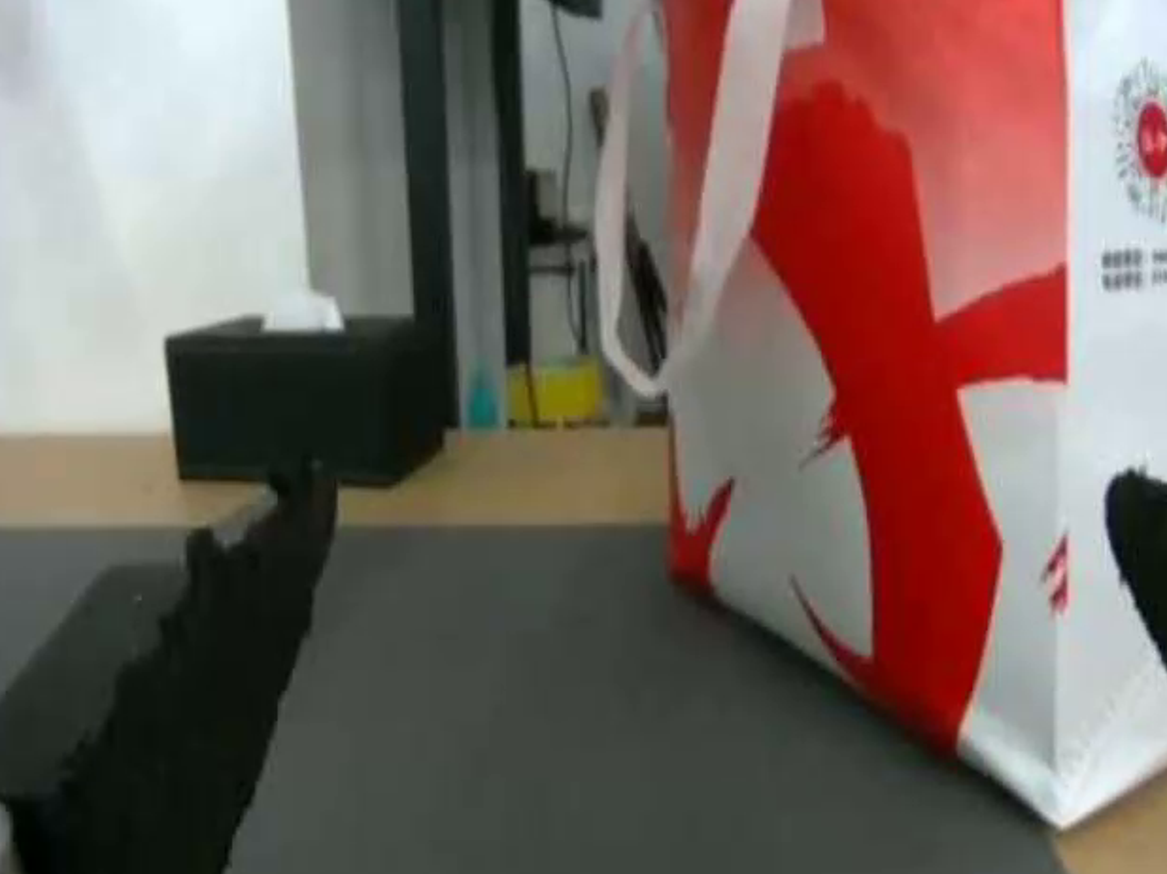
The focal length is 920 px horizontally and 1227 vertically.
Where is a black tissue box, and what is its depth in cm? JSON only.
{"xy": [348, 403], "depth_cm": 74.3}
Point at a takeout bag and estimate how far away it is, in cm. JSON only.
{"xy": [1028, 82], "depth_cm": 32.1}
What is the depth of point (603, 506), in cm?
69.9
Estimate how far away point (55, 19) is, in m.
0.890
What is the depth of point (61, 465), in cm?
84.3
